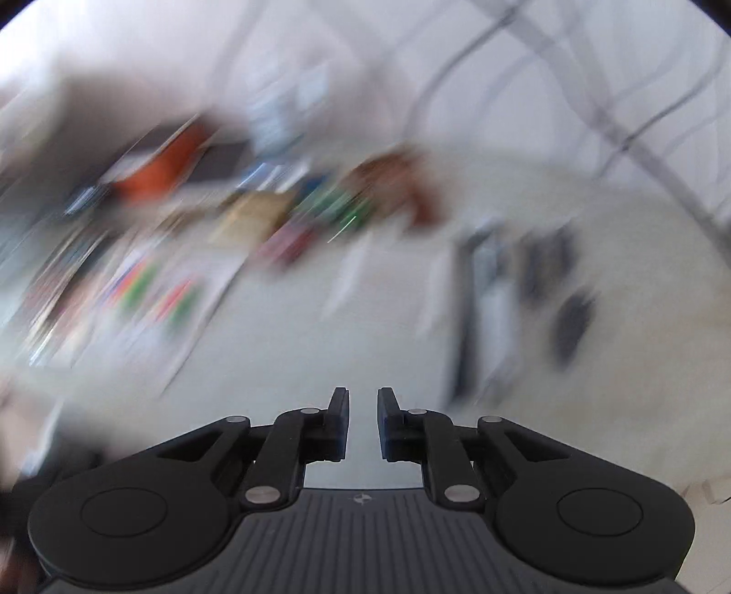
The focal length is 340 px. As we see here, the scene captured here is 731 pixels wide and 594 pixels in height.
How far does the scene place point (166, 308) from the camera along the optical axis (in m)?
0.216

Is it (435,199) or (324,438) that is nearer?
(324,438)

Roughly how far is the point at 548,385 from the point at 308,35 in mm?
361

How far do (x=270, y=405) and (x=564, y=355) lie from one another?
0.181m

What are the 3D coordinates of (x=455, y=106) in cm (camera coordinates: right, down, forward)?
(9.3, -21.5, 29.2)

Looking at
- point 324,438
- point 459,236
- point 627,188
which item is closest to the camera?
point 324,438

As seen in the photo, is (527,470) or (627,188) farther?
(627,188)

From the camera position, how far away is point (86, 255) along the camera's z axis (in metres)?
0.254

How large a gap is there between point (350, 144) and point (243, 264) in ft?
0.620

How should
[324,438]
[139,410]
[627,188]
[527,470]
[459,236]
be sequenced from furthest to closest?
[627,188] > [459,236] > [139,410] > [324,438] > [527,470]

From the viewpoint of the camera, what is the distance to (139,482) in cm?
5.5

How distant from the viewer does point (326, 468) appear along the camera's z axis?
159 millimetres

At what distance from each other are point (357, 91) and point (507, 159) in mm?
174

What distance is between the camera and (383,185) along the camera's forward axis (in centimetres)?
26.3

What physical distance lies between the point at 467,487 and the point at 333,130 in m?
0.371

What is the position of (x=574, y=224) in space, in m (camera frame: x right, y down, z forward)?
(0.193, -0.085, 0.262)

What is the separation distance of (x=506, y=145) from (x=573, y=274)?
7.01 inches

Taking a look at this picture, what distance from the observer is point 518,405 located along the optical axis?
17.4 cm

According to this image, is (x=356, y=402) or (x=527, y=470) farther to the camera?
(x=356, y=402)

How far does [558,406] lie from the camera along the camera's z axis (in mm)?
172

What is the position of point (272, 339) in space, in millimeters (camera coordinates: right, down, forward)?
(-56, 14, 202)

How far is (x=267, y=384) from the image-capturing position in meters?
0.185

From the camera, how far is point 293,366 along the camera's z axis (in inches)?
7.54
